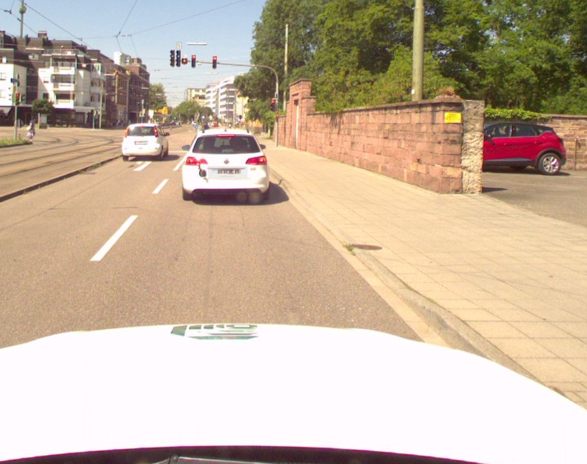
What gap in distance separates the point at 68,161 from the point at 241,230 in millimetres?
14293

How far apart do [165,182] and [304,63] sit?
37203 millimetres

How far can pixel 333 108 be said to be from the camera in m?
19.6

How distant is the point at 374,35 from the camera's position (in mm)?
31939

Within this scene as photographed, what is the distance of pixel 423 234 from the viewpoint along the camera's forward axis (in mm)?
7746

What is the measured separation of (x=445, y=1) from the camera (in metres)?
34.3

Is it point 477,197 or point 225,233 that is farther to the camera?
point 477,197

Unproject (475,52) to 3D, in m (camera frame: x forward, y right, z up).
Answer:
(34.62, 11.37, 11.37)

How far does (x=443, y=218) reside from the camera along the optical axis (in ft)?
29.4

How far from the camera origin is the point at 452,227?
8301mm

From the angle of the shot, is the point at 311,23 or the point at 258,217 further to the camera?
the point at 311,23

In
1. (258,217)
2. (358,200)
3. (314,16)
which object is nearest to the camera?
(258,217)

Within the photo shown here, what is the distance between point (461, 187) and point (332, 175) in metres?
3.78

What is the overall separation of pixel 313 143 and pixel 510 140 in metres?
9.90

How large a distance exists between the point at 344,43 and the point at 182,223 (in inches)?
1374

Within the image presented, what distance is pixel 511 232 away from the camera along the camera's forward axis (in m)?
8.03

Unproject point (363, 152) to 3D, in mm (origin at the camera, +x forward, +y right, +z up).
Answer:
(17140, 2096, 2518)

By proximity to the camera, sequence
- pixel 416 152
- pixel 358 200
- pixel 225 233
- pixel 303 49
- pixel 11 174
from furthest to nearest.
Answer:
pixel 303 49
pixel 11 174
pixel 416 152
pixel 358 200
pixel 225 233

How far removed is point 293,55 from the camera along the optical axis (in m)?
46.5

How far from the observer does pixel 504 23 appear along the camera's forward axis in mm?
34435

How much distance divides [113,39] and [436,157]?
1844cm

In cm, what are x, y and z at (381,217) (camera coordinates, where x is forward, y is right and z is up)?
(894, 133, 28)

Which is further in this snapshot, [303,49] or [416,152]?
[303,49]
